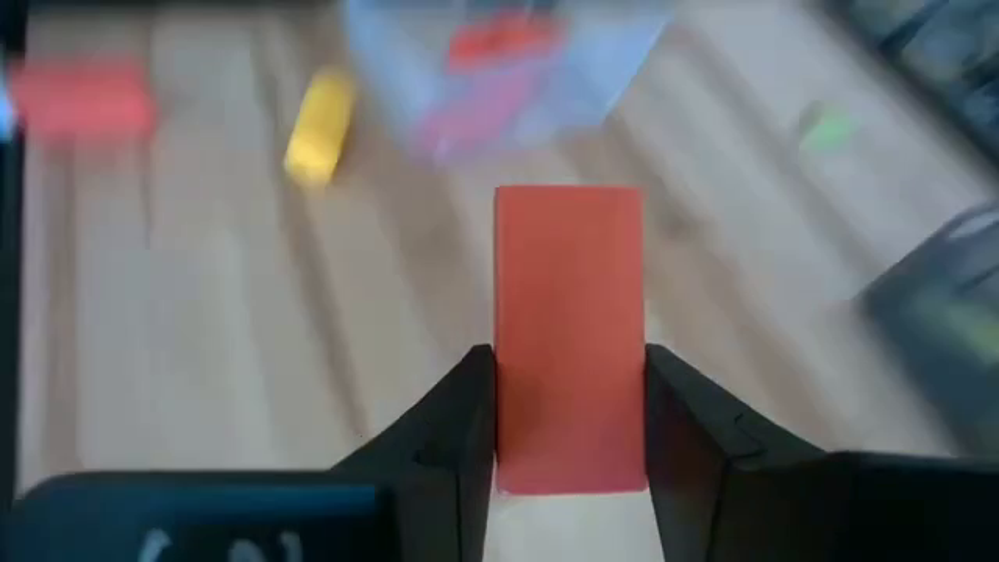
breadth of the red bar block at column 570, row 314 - 3 cm
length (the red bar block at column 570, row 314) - 6 cm
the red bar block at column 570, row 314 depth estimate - 10 cm
